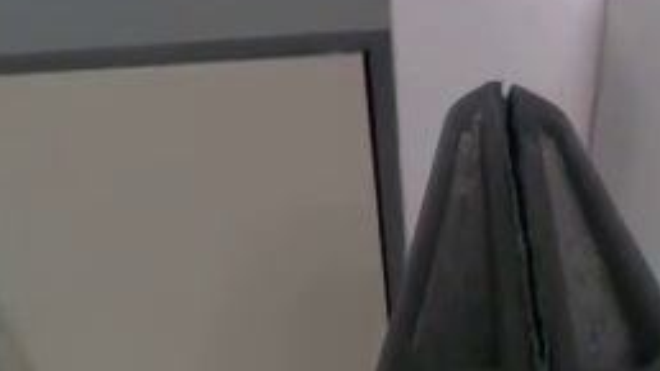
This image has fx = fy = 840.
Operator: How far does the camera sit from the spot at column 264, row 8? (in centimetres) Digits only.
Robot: 40.8
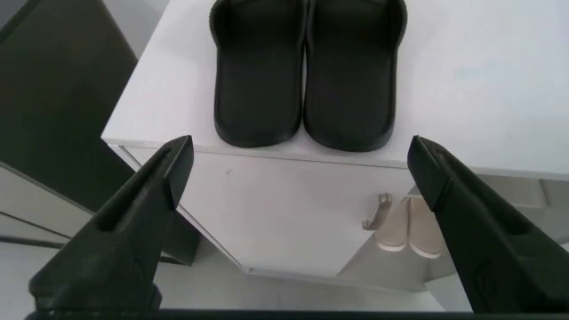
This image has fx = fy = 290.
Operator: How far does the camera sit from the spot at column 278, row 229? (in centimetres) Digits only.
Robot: 48.9
